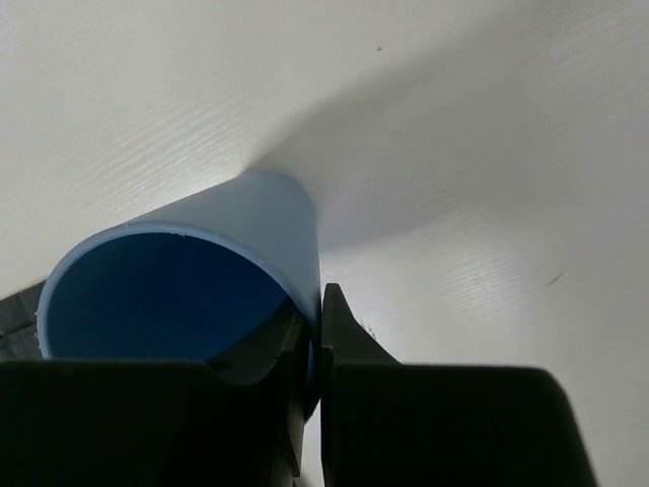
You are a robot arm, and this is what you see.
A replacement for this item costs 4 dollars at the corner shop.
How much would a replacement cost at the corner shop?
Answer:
A replacement would cost 4 dollars.
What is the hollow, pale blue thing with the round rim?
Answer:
It looks like a plain light-blue cup.
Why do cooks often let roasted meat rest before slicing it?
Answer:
Resting helps the meat keep more of its juices when it is cut.
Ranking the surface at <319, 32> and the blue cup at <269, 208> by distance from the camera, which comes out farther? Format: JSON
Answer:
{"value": "surface at <319, 32>"}
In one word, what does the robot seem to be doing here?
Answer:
Grasping
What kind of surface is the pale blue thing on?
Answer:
On a whitish, flat surface
